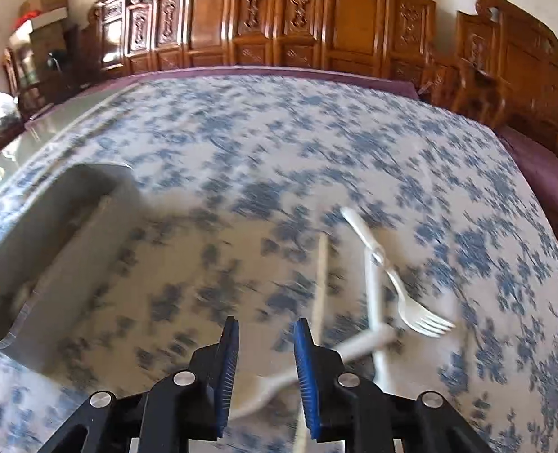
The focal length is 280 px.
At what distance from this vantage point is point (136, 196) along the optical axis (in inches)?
9.42

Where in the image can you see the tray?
(11, 329)

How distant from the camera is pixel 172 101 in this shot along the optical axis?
1.684 ft

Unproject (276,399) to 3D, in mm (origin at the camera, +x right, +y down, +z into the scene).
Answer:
(-1, 108, 149)

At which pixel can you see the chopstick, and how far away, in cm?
(320, 279), 21.4 cm

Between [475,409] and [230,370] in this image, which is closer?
[230,370]

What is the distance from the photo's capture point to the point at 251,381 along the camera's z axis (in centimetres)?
15.7

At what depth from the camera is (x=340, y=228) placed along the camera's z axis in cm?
25.3

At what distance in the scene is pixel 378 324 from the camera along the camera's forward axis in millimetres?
182

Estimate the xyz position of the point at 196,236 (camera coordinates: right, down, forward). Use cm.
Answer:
(-7.5, 0.8, 24.5)

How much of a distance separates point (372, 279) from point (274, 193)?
13.5cm

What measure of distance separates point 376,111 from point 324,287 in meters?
0.400

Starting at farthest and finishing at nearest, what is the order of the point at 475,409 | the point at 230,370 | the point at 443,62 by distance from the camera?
the point at 443,62 → the point at 475,409 → the point at 230,370

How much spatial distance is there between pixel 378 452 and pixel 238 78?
2.344 feet

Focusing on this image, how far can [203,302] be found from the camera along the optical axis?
198 mm

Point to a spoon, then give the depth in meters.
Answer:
(358, 344), 0.166 meters

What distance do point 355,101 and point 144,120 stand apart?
0.406m

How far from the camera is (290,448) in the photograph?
0.126 metres

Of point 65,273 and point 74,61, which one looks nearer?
point 65,273

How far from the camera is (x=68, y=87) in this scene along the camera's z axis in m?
1.266
